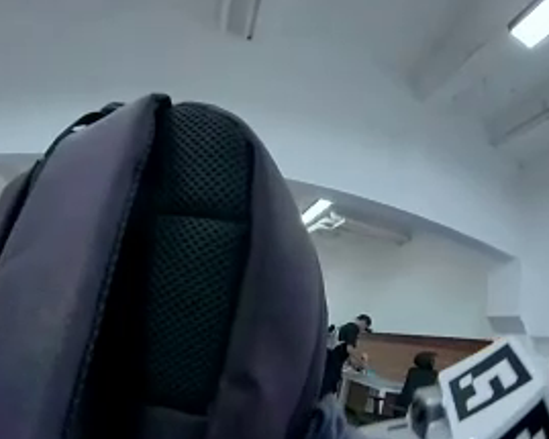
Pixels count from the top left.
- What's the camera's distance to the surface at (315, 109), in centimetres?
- 272.8 centimetres
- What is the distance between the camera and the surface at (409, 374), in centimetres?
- 321.7 centimetres
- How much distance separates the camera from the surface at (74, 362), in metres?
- 0.093 metres
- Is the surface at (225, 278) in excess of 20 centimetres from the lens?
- no
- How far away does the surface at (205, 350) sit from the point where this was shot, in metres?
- 0.121 metres
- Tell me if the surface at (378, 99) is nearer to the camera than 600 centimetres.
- yes
